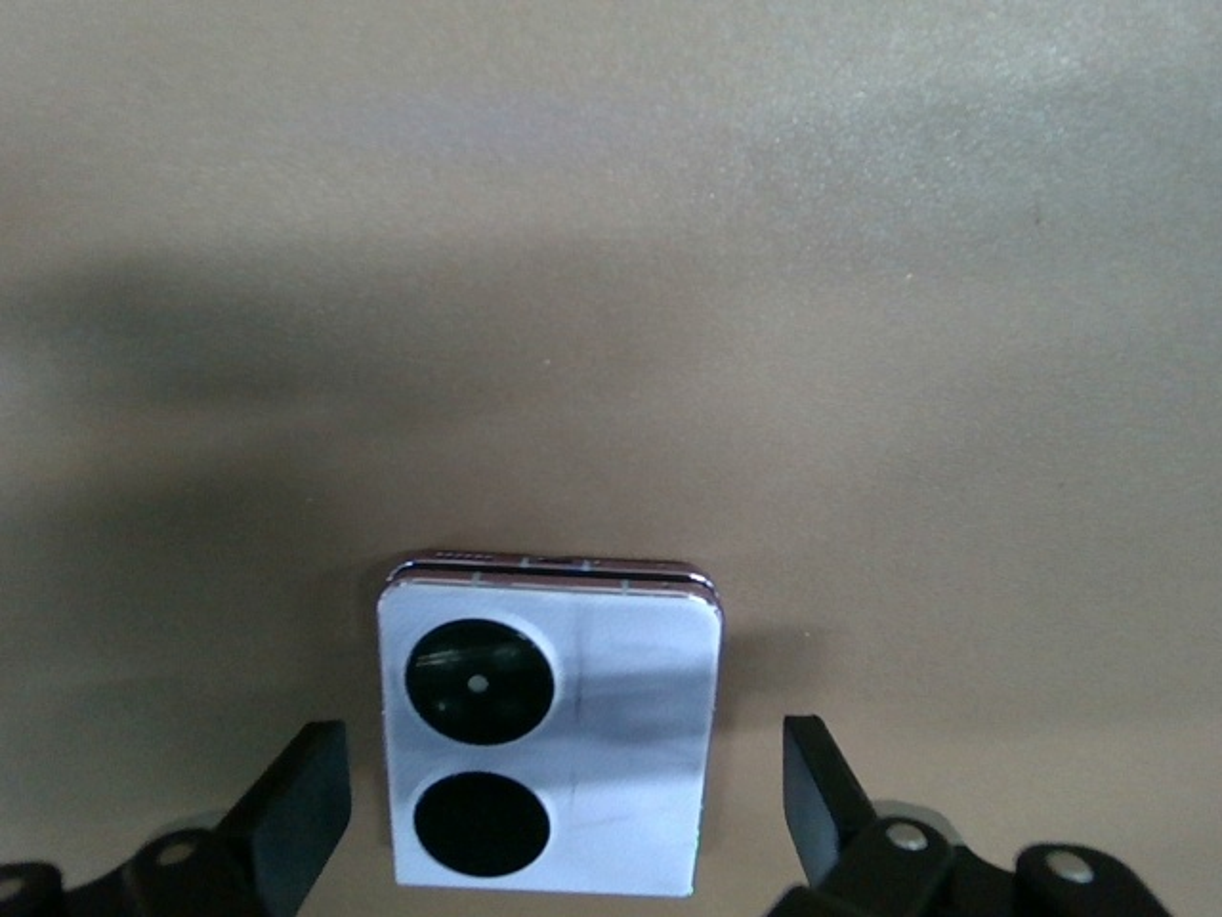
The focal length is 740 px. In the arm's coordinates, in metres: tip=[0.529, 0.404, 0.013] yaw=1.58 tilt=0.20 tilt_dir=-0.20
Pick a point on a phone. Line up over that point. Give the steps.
Phone: at (556, 755)
Spot straight below the gripper: (566, 730)
Error right in the picture ≈ -0.002 m
Error up in the picture ≈ -0.003 m
Picture right, in the arm's axes = (cos(yaw), sin(yaw)) = (cos(1.58), sin(1.58)) = (-0.009, 1.000)
Picture up, in the arm's axes = (-sin(yaw), cos(yaw)) = (-1.000, -0.009)
Move = error right × picture right + error up × picture up = -0.002 × (-0.009, 1.000) + (-0.003) × (-1.000, -0.009) = (0.003, -0.002) m
Target = tip + move = (0.529, 0.404) + (0.003, -0.002) = (0.532, 0.402) m
Distance to move = √(0.003² + (-0.002)²) = 0.004 m
Already lined up (within 0.02 m)? 0.004 < 0.02, so yes
